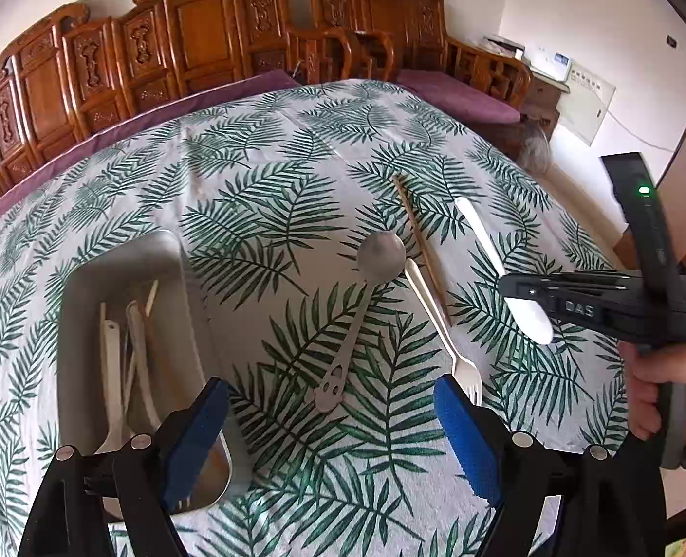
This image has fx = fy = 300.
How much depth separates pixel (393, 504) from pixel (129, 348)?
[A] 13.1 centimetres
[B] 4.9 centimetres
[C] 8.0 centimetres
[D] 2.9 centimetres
B
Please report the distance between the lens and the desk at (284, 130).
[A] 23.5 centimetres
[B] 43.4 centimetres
B
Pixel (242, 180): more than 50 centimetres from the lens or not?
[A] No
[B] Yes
A
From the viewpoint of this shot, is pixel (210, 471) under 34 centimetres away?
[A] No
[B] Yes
B
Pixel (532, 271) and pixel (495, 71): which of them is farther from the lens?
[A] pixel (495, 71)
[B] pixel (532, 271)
A
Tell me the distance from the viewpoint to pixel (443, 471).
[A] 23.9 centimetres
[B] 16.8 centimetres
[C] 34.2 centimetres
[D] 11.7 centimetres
B
